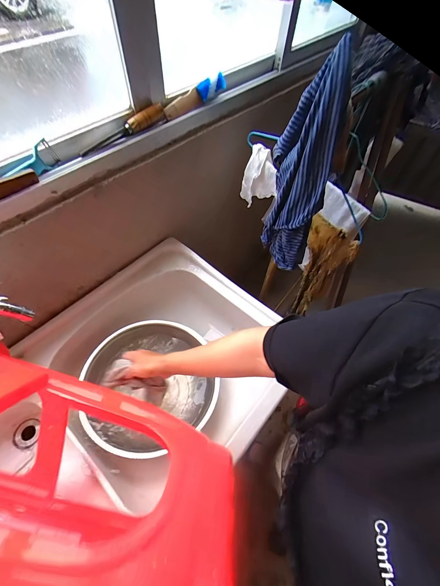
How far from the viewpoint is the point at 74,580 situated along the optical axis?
196 mm

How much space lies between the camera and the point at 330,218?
78.8cm

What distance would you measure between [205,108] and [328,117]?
1.421 feet

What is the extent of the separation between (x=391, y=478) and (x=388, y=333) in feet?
0.356

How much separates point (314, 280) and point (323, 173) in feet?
1.345

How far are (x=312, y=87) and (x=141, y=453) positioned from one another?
0.810 metres

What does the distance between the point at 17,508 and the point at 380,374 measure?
0.665 m

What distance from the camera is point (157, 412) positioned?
42.3 cm

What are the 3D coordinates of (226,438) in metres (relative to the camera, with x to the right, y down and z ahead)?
(0.015, 0.331, 0.591)

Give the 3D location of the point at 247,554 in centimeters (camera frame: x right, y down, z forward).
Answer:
(11.2, 107.3, 106.5)

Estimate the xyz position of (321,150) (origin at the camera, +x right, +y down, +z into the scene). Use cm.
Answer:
(17.6, -24.7, 45.1)

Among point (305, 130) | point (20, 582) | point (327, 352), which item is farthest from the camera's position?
point (305, 130)

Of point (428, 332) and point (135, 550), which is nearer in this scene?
point (428, 332)

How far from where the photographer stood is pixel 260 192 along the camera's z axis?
78.8 cm

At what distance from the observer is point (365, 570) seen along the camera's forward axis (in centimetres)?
21.0

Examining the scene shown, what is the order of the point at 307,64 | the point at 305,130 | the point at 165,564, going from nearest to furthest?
the point at 165,564 < the point at 305,130 < the point at 307,64

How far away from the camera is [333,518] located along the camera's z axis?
0.256 m

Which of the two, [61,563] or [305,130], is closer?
[61,563]

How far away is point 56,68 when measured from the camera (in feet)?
1.554

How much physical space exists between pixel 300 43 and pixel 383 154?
0.468 m

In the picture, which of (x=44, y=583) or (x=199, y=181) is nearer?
(x=44, y=583)

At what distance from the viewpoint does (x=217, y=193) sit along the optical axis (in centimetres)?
97.6

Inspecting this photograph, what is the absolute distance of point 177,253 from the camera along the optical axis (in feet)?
2.823
